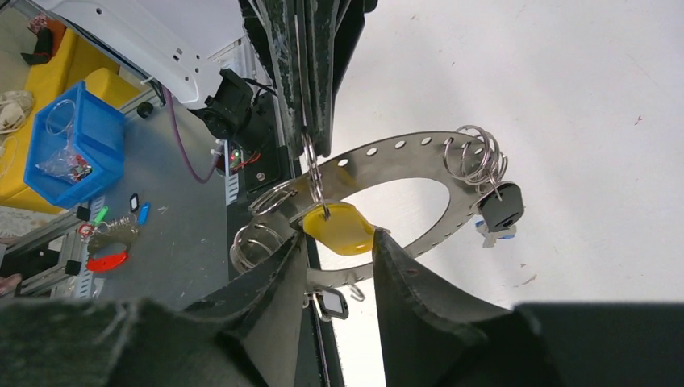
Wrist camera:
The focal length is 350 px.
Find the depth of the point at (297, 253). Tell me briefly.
12 cm from the camera.

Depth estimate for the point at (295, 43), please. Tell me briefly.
It's roughly 11 cm from the lens.

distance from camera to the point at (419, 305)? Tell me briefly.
7 cm.

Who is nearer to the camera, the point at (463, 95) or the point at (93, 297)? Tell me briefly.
It looks like the point at (463, 95) is nearer.

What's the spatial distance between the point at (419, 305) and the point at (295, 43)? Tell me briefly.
Around 8 cm.

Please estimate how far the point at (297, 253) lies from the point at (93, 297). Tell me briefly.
Just about 73 cm.

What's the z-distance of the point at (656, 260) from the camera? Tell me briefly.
33 cm from the camera.

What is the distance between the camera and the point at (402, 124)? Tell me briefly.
Somewhere near 51 cm.

